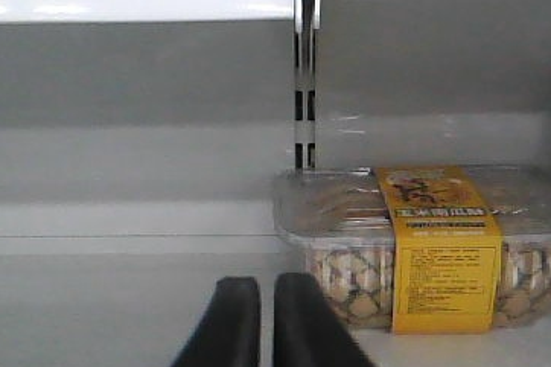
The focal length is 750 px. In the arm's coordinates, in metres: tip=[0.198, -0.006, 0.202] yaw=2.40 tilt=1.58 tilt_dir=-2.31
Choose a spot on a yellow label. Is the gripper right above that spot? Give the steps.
Yellow label: at (446, 229)
Going straight down, the gripper lands at: (259, 329)
Gap right in the image ~ 0.131 m
Gap up in the image ~ 0.371 m
Image right, in the arm's axes = (cos(yaw), sin(yaw)) = (cos(2.40), sin(2.40)) = (-0.737, 0.675)
Image up, in the arm's axes = (-sin(yaw), cos(yaw)) = (-0.675, -0.737)
Move = gap right * image right + gap up * image up = 0.131 * (-0.737, 0.675) + 0.371 * (-0.675, -0.737) = (-0.347, -0.185) m
New position = tip + move = (0.198, -0.006) + (-0.347, -0.185) = (-0.149, -0.191) m
Length of the move = sqrt((-0.347)**2 + (-0.185)**2) = 0.393 m
Lined up (within 0.02 m)? 0.393 >= 0.02, so no
